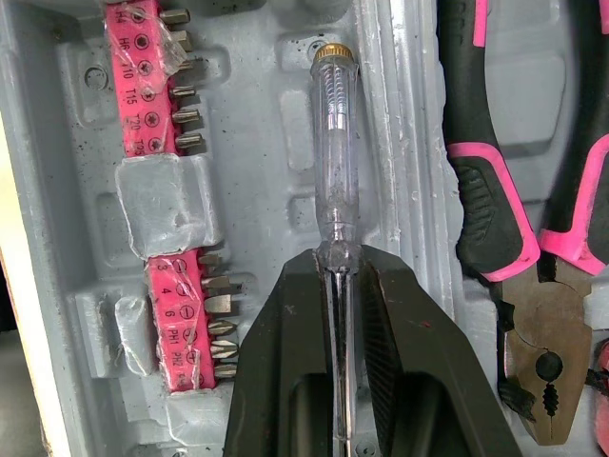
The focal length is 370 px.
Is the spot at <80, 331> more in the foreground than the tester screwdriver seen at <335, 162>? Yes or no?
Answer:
no
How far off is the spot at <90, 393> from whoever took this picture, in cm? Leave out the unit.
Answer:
12.9
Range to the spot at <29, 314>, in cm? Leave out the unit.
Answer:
11.9
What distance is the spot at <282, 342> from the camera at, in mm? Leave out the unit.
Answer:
65
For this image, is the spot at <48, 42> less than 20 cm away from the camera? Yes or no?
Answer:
yes
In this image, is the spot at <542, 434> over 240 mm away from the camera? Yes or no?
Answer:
no
